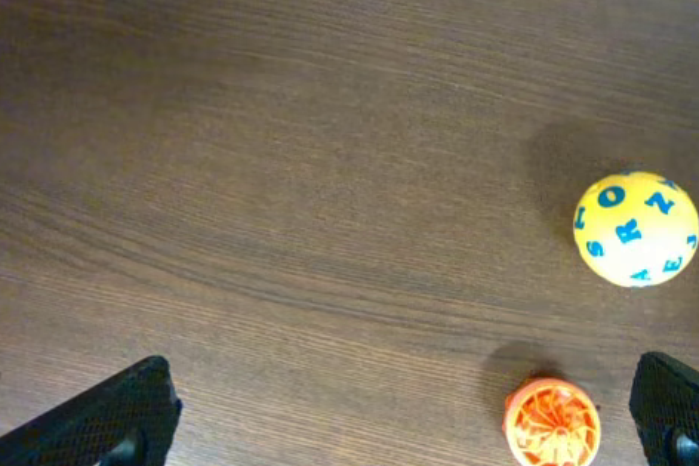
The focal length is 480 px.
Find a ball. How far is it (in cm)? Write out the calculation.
Position in the image: (636, 225)
Opposite edges: (636, 172), (636, 286)
Size in the image = 286 - 172 = 114 px
True size ≈ 6.2 cm
Depth = focal length * true size / size in the image = 480 * 6.2 / 114 = 26.1 cm
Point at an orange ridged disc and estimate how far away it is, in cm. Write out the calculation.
Position in the image: (550, 423)
Opposite edges: (504, 427), (600, 427)
Size in the image = 600 - 504 = 96 px
True size ≈ 5.3 cm
Depth = focal length * true size / size in the image = 480 * 5.3 / 96 = 26.5 cm
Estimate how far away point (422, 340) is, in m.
0.301
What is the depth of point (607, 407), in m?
0.291
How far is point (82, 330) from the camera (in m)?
0.306
